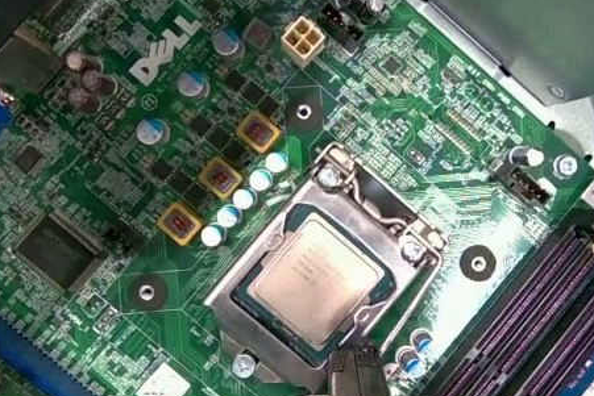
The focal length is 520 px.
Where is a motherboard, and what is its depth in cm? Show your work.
Location: (260, 169)
Endpoints: (73, 379), (410, 4)
Span in pixels = √((410 - 73)² + (379 - 4)²) = 504 px
Actual span ≈ 16.0 cm
Distance = focal length × actual span / span in pixels = 520 × 16.0 / 504 = 16.5 cm
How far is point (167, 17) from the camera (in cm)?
16.6
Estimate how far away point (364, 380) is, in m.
0.127
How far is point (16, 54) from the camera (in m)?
0.137
